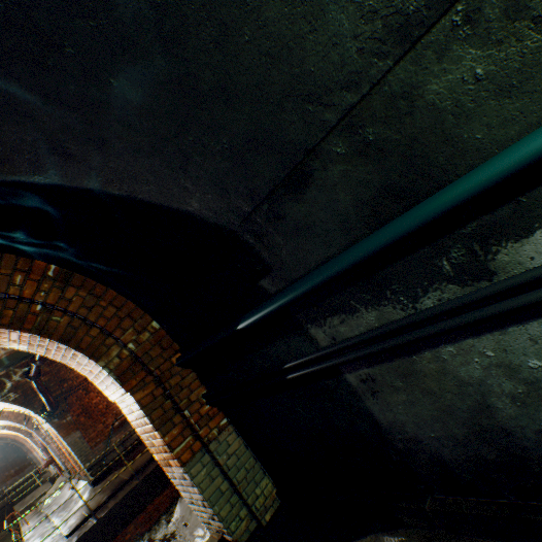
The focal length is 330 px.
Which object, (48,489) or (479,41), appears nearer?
(479,41)

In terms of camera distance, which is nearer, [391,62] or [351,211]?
[391,62]

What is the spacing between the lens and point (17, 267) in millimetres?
3342

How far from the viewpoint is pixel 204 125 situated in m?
1.95

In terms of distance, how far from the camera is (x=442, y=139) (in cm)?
145

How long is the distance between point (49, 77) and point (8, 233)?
178 centimetres

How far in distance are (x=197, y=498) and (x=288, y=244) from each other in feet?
10.6

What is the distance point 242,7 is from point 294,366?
2.23 m

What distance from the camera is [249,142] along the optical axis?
1.93 metres

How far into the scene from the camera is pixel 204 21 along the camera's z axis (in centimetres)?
156

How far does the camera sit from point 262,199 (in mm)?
2143

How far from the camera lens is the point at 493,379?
1758mm

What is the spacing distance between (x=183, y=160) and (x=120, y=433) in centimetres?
1260

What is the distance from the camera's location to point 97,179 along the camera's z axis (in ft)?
8.10

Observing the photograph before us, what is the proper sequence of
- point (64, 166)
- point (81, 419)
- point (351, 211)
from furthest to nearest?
point (81, 419), point (64, 166), point (351, 211)

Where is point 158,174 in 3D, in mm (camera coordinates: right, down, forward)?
(-751, -645, 2318)

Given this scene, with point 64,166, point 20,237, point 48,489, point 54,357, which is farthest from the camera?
point 48,489

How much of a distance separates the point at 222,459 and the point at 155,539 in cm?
836

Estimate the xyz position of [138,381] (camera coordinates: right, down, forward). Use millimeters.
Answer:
(-1417, 1205, 3622)

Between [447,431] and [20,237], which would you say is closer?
[447,431]

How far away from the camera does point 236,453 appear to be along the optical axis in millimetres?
3733

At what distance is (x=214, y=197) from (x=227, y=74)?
78 cm

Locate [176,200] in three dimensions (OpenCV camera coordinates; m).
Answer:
(-0.67, -0.50, 2.45)
